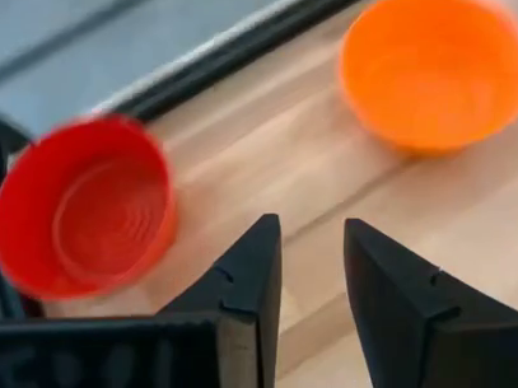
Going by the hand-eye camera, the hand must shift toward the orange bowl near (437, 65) up.
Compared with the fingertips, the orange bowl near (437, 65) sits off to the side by 0.107 m right.
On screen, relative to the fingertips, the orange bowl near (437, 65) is higher.
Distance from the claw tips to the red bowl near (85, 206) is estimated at 0.246 m.
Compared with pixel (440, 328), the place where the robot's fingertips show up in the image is higher.
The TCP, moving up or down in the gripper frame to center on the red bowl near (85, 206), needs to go 0.078 m down.
